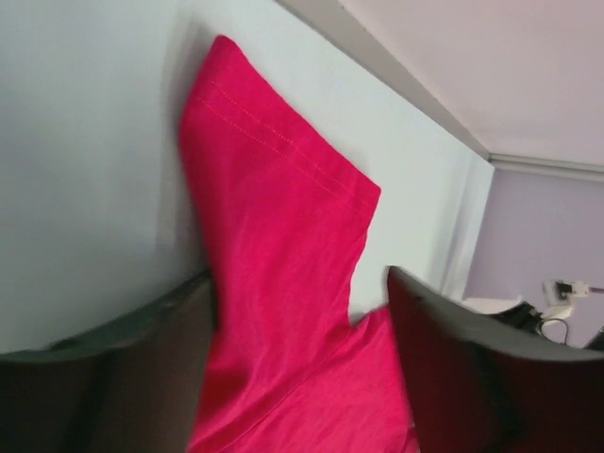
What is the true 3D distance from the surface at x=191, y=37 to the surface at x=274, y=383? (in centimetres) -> 17.5 cm
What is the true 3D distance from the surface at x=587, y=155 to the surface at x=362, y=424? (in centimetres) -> 56.8 cm
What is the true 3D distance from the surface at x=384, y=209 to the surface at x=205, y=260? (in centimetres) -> 18.8 cm
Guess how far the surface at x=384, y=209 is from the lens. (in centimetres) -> 30.1 cm
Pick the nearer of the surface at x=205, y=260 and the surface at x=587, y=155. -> the surface at x=205, y=260
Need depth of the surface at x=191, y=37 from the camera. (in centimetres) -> 12.0 cm
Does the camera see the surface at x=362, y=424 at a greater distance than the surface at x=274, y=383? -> yes
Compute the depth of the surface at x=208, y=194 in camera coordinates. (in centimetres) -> 13.6 cm
